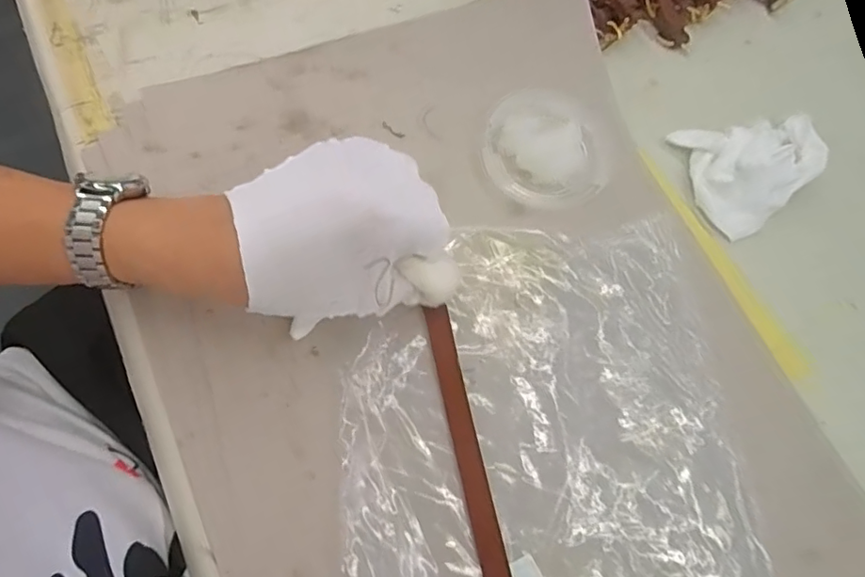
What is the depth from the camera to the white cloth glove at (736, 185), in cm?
42.4
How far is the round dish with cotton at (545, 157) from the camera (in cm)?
43.2
